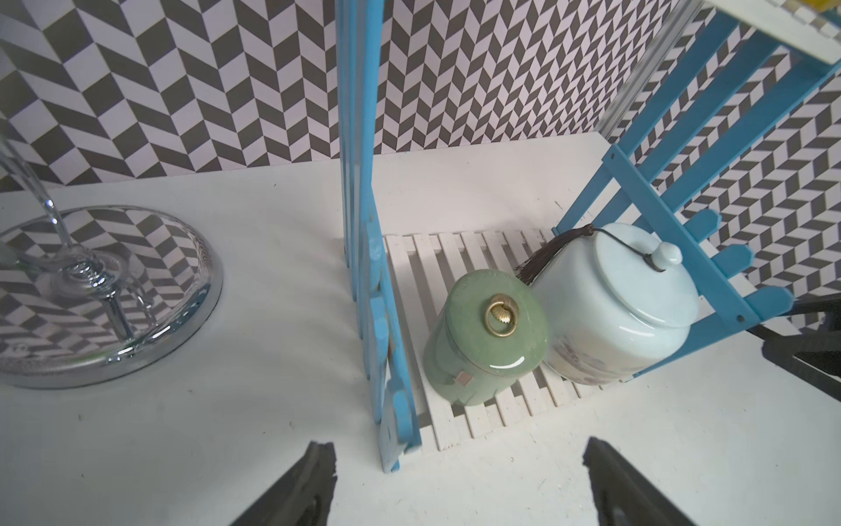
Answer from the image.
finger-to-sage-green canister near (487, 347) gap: 4.3in.
